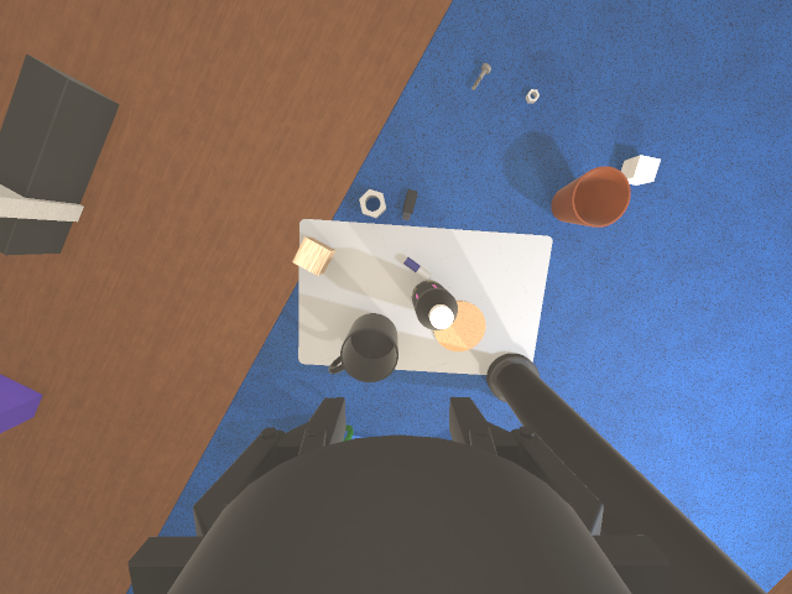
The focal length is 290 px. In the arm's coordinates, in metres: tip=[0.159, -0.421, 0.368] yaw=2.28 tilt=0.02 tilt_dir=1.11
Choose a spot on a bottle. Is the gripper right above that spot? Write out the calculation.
Bottle: pixel (433, 306)
Where the gripper would land: (394, 284)
Gap right in the image ≈ 0.051 m
Gap up in the image ≈ -0.011 m
Image right, in the arm's axes = (cos(yaw), sin(yaw)) = (cos(2.28), sin(2.28)) = (-0.651, 0.759)
Image up, in the arm's axes = (-sin(yaw), cos(yaw)) = (-0.759, -0.651)
Move = gap right × image right + gap up × image up = 0.051 × (-0.651, 0.759) + (-0.011) × (-0.759, -0.651) = (-0.025, 0.046) m
Goal = tip + move = (0.159, -0.421) + (-0.025, 0.046) = (0.134, -0.375) m
Length of the move = √((-0.025)² + 0.046²) = 0.052 m
Lined up (within 0.02 m)? 0.052 ≥ 0.02, so no
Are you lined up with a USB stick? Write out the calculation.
USB stick: pixel (408, 204)
Where the gripper would land: (394, 284)
Gap right in the image ≈ 0.023 m
Gap up in the image ≈ 0.132 m
Image right, in the arm's axes = (cos(yaw), sin(yaw)) = (cos(2.28), sin(2.28)) = (-0.651, 0.759)
Image up, in the arm's axes = (-sin(yaw), cos(yaw)) = (-0.759, -0.651)
Move = gap right × image right + gap up × image up = 0.023 × (-0.651, 0.759) + 0.132 × (-0.759, -0.651) = (-0.115, -0.068) m
Goal = tip + move = (0.159, -0.421) + (-0.115, -0.068) = (0.044, -0.489) m
Length of the move = √((-0.115)² + (-0.068)²) = 0.134 m
Lined up (within 0.02 m)? 0.134 ≥ 0.02, so no
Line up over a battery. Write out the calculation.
Battery: pixel (417, 269)
Where the gripper would land: (394, 284)
Gap right in the image ≈ 0.038 m
Gap up in the image ≈ 0.028 m
Image right, in the arm's axes = (cos(yaw), sin(yaw)) = (cos(2.28), sin(2.28)) = (-0.651, 0.759)
Image up, in the arm's axes = (-sin(yaw), cos(yaw)) = (-0.759, -0.651)
Move = gap right × image right + gap up × image up = 0.038 × (-0.651, 0.759) + 0.028 × (-0.759, -0.651) = (-0.046, 0.011) m
Goal = tip + move = (0.159, -0.421) + (-0.046, 0.011) = (0.113, -0.410) m
Length of the move = √((-0.046)² + 0.011²) = 0.047 m
Lined up already (within 0.02 m)? 0.047 ≥ 0.02, so no
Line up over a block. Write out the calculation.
Block: pixel (313, 255)
Where the gripper would land: (394, 284)
Gap right in the image ≈ -0.125 m
Gap up in the image ≈ 0.052 m
Image right, in the arm's axes = (cos(yaw), sin(yaw)) = (cos(2.28), sin(2.28)) = (-0.651, 0.759)
Image up, in the arm's axes = (-sin(yaw), cos(yaw)) = (-0.759, -0.651)
Move = gap right × image right + gap up × image up = -0.125 × (-0.651, 0.759) + 0.052 × (-0.759, -0.651) = (0.042, -0.129) m
Goal = tip + move = (0.159, -0.421) + (0.042, -0.129) = (0.201, -0.550) m
Length of the move = √(0.042² + (-0.129)²) = 0.136 m
Lined up already (within 0.02 m)? 0.136 ≥ 0.02, so no
